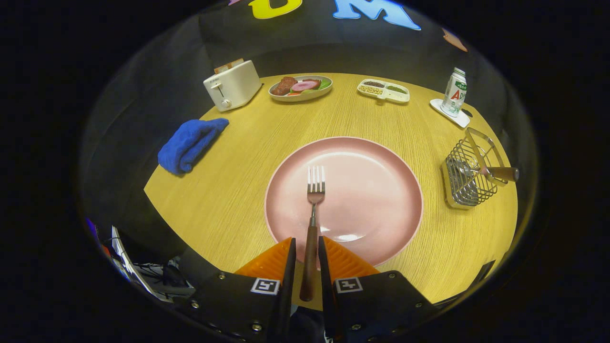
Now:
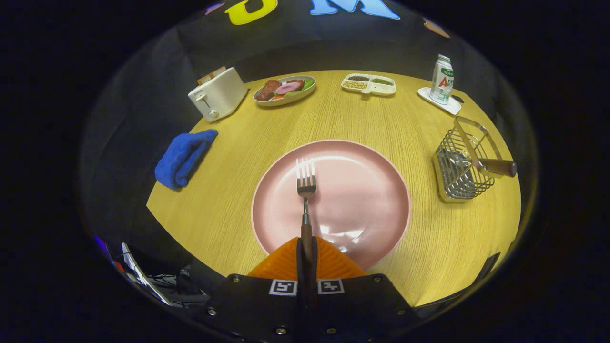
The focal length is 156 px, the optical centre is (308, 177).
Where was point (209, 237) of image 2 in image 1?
[210, 228]
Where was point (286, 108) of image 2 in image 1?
[301, 105]
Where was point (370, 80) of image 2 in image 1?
[385, 86]
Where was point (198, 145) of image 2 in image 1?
[207, 131]
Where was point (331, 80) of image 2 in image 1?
[347, 83]
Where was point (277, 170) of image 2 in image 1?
[292, 162]
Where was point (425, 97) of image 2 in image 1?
[436, 108]
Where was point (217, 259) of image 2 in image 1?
[216, 252]
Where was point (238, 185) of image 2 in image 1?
[248, 176]
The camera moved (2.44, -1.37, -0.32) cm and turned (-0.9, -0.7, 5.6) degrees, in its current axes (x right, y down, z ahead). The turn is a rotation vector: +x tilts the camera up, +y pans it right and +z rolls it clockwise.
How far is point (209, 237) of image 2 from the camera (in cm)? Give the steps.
Match in image 1: (210, 228)
Lens distortion: too large to triangulate
Estimated depth ≈ 22.4 cm
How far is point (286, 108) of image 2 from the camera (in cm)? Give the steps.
Match in image 1: (301, 105)
Lens distortion: too large to triangulate
Estimated depth ≈ 38.2 cm
